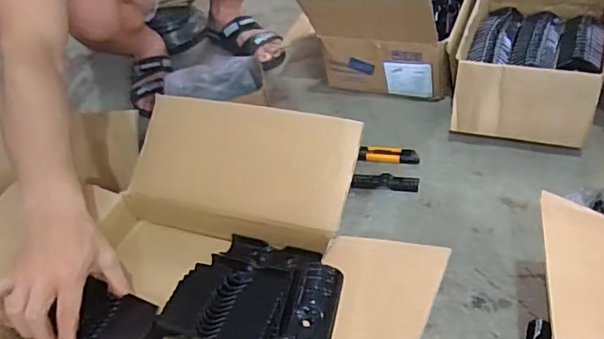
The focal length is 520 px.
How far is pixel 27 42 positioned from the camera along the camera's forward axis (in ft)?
2.406

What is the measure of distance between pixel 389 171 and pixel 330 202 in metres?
0.426

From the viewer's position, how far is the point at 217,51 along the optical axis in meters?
1.412

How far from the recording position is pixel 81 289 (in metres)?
0.599

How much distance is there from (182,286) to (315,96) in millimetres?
717

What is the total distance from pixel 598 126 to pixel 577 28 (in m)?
0.250

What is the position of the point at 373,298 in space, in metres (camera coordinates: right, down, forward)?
(0.070, 0.125, 0.486)

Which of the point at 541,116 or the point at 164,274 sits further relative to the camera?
the point at 541,116

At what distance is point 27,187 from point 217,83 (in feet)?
1.873

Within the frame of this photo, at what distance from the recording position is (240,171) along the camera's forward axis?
64.6 cm

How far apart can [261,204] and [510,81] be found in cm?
59.0

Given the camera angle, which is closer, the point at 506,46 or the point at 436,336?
the point at 436,336

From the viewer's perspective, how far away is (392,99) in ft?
3.890

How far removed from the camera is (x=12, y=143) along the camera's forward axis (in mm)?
666

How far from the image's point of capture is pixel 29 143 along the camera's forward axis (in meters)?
0.667

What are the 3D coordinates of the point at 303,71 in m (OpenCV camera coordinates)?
(0.015, -0.235, 1.322)

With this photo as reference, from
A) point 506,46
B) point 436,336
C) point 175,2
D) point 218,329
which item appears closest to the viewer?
point 218,329

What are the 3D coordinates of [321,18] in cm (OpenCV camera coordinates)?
(4.7, -29.7, 108.7)

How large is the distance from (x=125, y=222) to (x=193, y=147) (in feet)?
0.519

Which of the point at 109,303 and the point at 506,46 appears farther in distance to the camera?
the point at 506,46

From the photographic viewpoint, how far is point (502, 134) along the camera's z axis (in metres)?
0.995

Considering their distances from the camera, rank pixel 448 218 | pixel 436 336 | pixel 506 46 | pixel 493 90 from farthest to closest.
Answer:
pixel 506 46, pixel 493 90, pixel 448 218, pixel 436 336

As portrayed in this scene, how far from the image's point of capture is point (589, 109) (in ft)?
3.010
